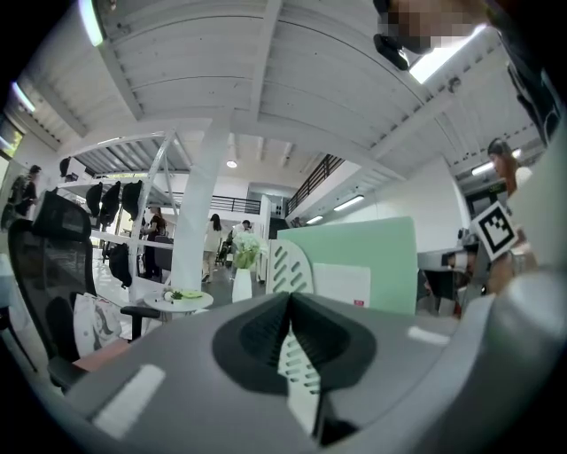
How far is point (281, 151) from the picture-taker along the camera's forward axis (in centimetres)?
631.2

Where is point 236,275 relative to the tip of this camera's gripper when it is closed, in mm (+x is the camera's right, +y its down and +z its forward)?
(-204, 140, 384)

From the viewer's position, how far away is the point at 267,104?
4.552ft

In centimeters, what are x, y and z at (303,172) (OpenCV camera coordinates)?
(101.9, -326.4, 770.0)

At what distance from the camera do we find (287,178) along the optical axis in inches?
294.33

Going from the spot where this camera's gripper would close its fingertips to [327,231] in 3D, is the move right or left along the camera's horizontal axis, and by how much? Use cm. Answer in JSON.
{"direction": "right", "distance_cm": 5.8}

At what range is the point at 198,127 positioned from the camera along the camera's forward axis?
142.2cm

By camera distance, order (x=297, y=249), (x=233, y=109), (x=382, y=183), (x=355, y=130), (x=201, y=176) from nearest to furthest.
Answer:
(x=297, y=249), (x=201, y=176), (x=233, y=109), (x=355, y=130), (x=382, y=183)

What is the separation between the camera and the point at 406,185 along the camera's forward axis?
2.35 metres

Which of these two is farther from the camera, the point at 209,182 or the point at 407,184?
the point at 407,184

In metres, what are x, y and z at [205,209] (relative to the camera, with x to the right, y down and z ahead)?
(-0.834, -0.174, 1.258)

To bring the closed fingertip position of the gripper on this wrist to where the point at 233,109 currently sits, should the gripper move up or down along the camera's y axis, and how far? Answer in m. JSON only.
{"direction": "up", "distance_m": 1.660}

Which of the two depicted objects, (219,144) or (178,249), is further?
(219,144)

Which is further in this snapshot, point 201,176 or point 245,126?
point 245,126

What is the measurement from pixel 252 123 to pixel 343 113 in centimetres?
125.7

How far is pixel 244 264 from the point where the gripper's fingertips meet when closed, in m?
0.42

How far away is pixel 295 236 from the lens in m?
0.25

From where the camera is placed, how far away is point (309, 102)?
1.34 meters

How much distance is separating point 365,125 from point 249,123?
5.522 ft

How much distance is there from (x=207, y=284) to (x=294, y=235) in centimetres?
304.9

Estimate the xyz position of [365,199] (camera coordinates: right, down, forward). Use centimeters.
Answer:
(230.6, -80.4, 354.4)

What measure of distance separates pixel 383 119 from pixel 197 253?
9.502 ft

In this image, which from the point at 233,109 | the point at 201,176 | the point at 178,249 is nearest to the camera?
the point at 178,249

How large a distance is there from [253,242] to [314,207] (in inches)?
160.62

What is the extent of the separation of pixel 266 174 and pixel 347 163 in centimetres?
544.6

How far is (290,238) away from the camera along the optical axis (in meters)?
0.26

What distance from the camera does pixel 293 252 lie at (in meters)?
0.24
